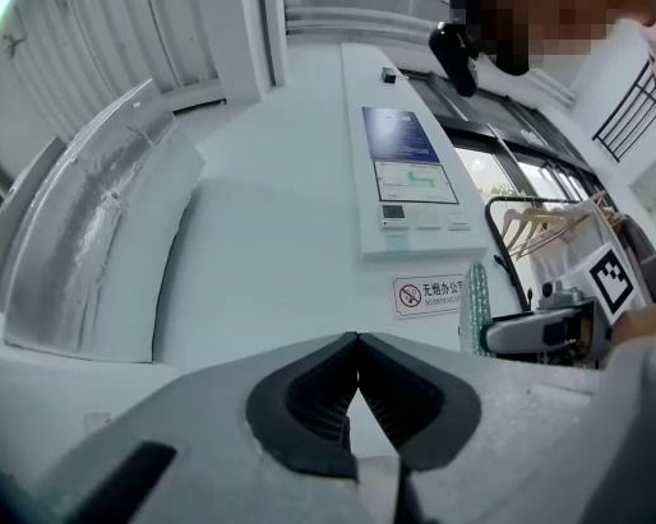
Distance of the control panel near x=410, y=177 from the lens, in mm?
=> 619 millimetres
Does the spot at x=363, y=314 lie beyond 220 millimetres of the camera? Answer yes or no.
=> yes
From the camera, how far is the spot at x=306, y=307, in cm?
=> 51.0 centimetres
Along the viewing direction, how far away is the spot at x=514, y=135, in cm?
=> 120.9 centimetres
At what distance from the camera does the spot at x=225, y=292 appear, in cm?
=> 53.1 centimetres
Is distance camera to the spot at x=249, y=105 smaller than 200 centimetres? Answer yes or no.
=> yes
